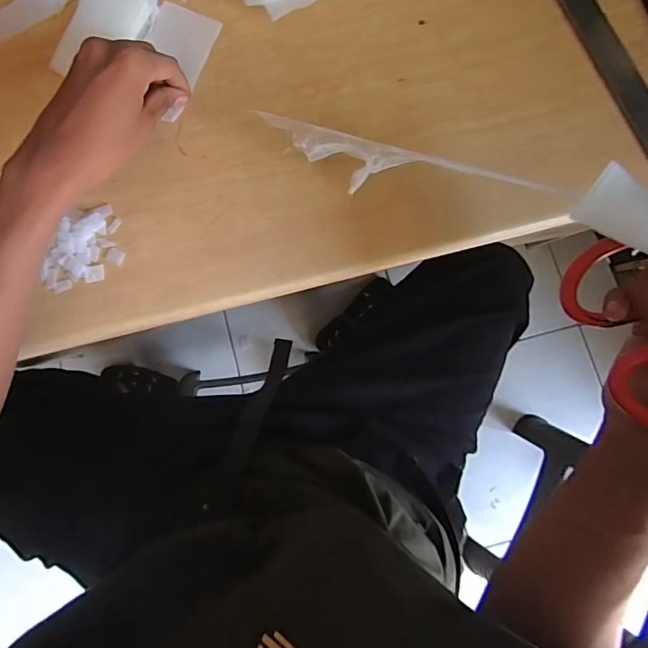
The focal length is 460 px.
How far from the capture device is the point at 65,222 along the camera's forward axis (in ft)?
1.063

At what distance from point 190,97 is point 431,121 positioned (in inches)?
7.82

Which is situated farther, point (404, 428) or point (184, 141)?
point (404, 428)

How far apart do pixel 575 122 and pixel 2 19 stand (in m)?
0.486

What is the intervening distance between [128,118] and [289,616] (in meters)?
0.311

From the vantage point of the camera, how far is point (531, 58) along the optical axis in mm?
381

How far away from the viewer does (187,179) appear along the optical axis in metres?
0.346

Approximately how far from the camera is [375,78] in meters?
0.366

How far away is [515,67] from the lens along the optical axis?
1.246 feet

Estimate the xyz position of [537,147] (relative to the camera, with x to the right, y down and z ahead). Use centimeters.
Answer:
(16.8, -14.7, 38.1)

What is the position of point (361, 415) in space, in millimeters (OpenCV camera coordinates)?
(36, 95, 555)

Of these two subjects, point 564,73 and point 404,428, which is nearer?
point 564,73

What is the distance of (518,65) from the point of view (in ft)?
1.248

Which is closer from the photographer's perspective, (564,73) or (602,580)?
(602,580)

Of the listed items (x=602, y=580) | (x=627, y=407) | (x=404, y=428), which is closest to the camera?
(x=627, y=407)

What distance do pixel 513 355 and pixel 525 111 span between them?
86.1cm

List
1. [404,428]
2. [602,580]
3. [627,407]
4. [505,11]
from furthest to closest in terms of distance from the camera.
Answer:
[404,428] > [505,11] > [602,580] > [627,407]

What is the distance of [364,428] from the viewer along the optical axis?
54.0 centimetres

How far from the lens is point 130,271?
34.1 centimetres

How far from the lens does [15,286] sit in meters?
0.260

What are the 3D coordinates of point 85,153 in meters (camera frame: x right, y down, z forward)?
(-0.151, -0.109, 0.257)

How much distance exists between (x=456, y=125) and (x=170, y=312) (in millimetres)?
274

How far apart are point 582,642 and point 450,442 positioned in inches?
9.88
